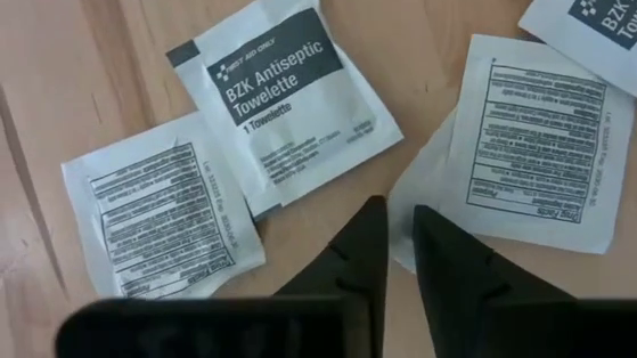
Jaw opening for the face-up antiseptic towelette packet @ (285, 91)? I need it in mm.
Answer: Maybe 42mm.
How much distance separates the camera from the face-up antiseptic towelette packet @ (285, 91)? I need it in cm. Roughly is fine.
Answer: Its depth is about 10cm.
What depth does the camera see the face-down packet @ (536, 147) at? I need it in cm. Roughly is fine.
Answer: Its depth is about 10cm.
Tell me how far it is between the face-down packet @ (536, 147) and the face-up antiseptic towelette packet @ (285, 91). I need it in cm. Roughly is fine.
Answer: Approximately 7cm.
